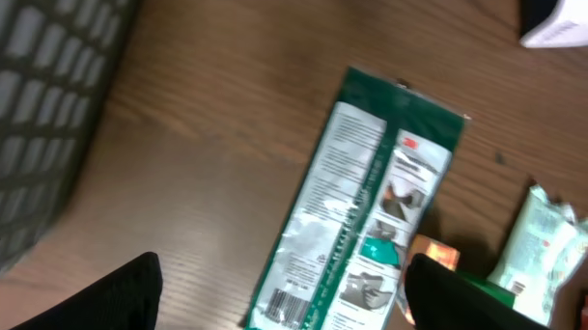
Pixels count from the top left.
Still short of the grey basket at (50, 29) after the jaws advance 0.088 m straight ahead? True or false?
True

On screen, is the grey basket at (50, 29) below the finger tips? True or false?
False.

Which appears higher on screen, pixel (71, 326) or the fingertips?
In the picture, the fingertips appear higher than pixel (71, 326).

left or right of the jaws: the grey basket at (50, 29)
Left, no doubt.

